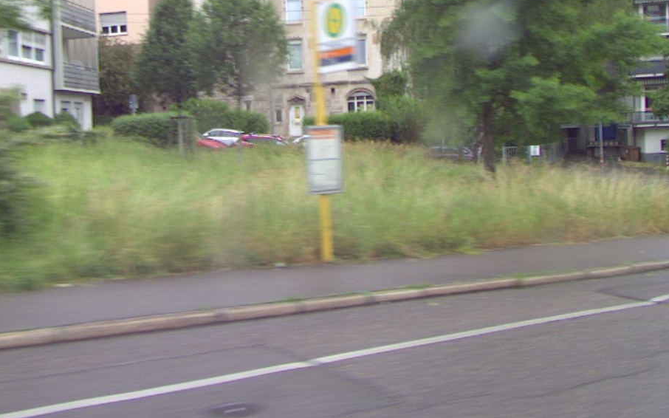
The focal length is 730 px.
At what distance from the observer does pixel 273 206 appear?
1051cm

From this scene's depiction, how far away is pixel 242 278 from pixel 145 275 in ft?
4.77

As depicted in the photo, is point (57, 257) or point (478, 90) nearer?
point (57, 257)

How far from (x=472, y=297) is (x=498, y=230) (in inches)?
168

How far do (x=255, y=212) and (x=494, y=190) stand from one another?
496 cm

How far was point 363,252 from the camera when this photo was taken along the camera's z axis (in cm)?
1063

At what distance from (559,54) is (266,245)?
10982mm

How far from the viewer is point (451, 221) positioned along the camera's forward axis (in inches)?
475

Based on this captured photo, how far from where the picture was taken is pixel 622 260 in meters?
11.6

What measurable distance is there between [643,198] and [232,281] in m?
10.3

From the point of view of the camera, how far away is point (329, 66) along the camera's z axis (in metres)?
9.49

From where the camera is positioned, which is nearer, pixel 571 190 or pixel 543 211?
pixel 543 211

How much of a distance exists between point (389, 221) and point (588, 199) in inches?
222

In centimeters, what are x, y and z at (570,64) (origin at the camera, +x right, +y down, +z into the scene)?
(526, -319, 1741)

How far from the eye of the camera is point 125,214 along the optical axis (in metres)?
9.12

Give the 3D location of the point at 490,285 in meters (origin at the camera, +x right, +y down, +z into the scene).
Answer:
(1.88, 0.89, 9.54)

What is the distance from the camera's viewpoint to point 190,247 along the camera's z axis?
354 inches

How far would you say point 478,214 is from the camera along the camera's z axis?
1251 centimetres

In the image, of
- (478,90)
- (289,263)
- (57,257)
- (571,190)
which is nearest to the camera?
(57,257)

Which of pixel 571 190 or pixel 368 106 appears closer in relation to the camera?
pixel 571 190

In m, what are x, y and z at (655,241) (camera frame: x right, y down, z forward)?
(5.39, 0.49, 13.62)

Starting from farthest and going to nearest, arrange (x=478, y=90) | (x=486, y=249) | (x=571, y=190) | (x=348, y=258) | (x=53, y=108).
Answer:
(x=53, y=108) → (x=478, y=90) → (x=571, y=190) → (x=486, y=249) → (x=348, y=258)

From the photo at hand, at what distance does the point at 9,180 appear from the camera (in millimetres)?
8718
